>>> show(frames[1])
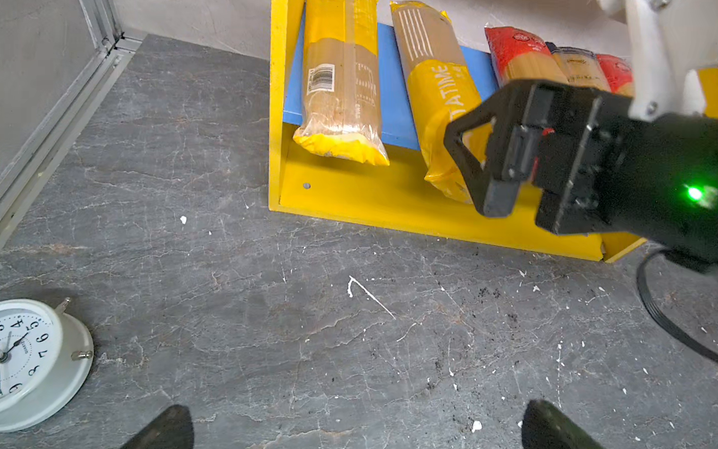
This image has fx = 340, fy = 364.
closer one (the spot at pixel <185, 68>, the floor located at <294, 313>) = floor located at <294, 313>
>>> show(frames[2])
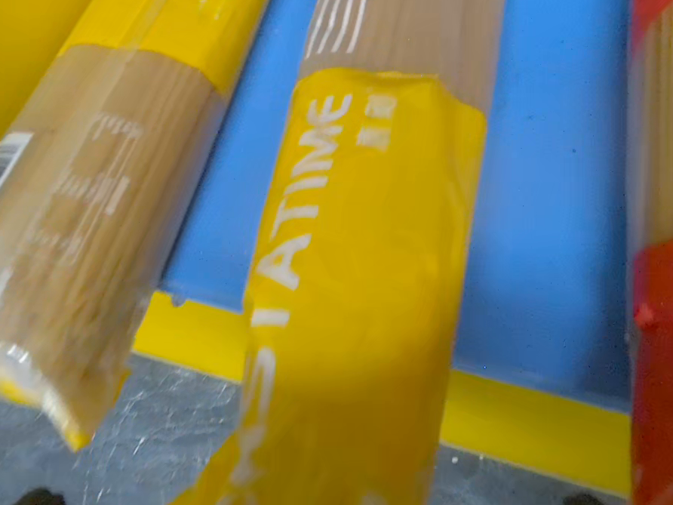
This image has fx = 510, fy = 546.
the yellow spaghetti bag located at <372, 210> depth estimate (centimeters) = 14
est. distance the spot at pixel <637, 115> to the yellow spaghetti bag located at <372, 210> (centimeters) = 11
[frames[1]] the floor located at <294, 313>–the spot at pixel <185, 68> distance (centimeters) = 41
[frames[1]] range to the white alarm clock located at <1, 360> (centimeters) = 25
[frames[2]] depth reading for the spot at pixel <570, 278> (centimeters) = 18
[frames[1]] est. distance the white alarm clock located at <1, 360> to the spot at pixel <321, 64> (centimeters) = 33
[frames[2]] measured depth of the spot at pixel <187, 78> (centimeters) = 19
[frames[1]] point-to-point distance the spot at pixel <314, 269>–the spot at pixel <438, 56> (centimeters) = 25
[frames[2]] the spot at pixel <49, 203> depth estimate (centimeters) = 16
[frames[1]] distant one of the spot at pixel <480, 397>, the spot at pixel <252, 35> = spot at pixel <252, 35>
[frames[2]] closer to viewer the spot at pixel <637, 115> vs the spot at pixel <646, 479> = spot at pixel <646, 479>
